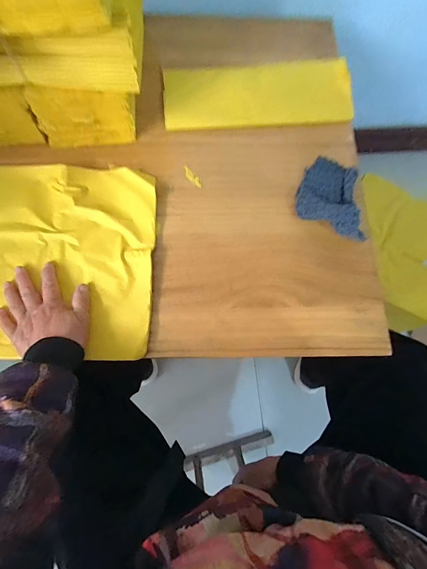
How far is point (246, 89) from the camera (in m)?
0.492
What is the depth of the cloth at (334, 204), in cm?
44.2
